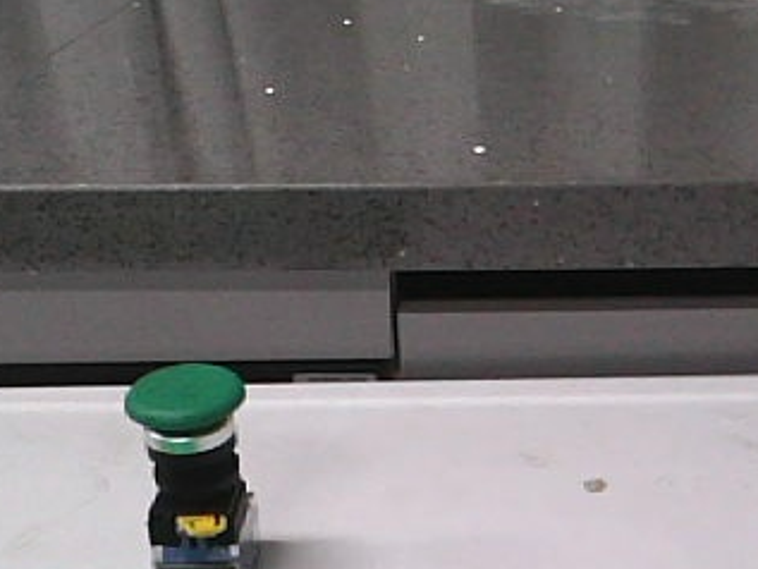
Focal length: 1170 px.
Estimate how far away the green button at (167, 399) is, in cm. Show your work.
True size ≈ 3.7 cm
Opposite edges: (125, 399), (242, 399)
Size in the image = 242 - 125 = 117 px
Depth = focal length · true size / size in the image = 1170 · 3.7 / 117 = 37.0 cm
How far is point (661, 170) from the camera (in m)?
0.517
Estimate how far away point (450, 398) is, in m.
0.544
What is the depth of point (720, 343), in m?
0.559
